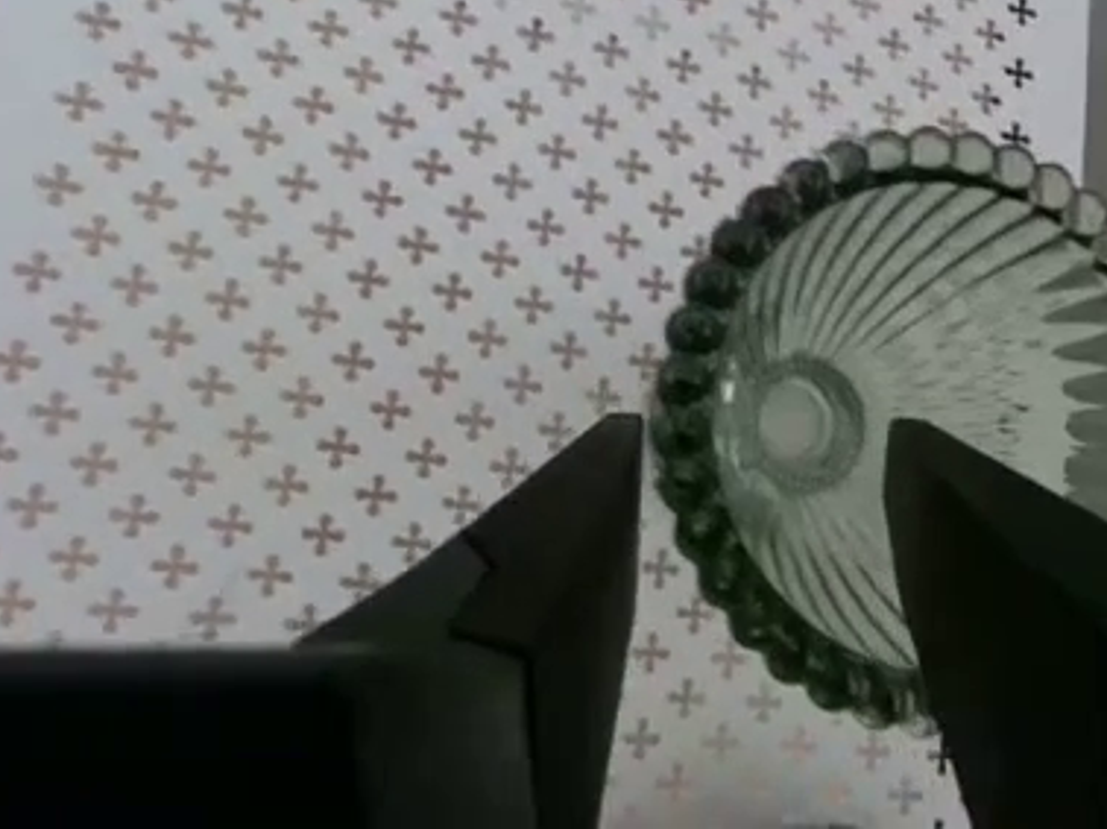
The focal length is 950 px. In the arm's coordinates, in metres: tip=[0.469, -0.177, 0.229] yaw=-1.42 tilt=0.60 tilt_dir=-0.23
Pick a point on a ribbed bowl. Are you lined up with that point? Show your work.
Ribbed bowl: pixel (926, 285)
Spot straight below the gripper: (635, 470)
Gap right in the image ≈ 0.030 m
Gap up in the image ≈ 0.026 m
Image right, in the arm's axes = (cos(yaw), sin(yaw)) = (cos(-1.42), sin(-1.42)) = (0.150, -0.989)
Image up, in the arm's axes = (-sin(yaw), cos(yaw)) = (0.989, 0.150)
Move = gap right * image right + gap up * image up = 0.030 * (0.150, -0.989) + 0.026 * (0.989, 0.150) = (0.030, -0.026) m
Goal = tip + move = (0.469, -0.177) + (0.030, -0.026) = (0.499, -0.203) m
Length of the move = sqrt(0.030^2 + (-0.026)^2) = 0.040 m
Lined up (within 0.02 m)? 0.040 >= 0.02, so no
